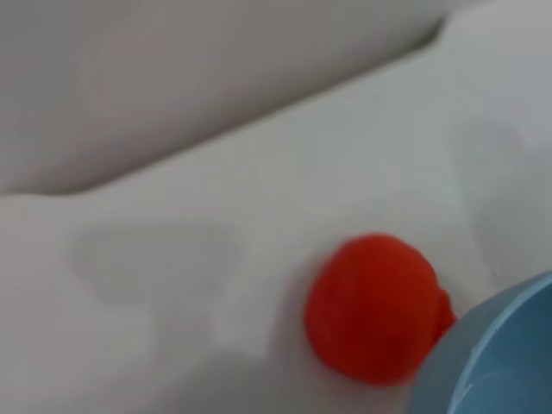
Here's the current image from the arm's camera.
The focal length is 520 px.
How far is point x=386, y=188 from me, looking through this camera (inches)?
14.9 in
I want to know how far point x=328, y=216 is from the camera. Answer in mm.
362 mm
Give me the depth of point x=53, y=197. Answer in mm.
345 mm
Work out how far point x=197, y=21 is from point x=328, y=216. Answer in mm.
151 mm
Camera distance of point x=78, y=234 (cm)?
33.4 cm
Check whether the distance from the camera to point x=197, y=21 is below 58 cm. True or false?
true
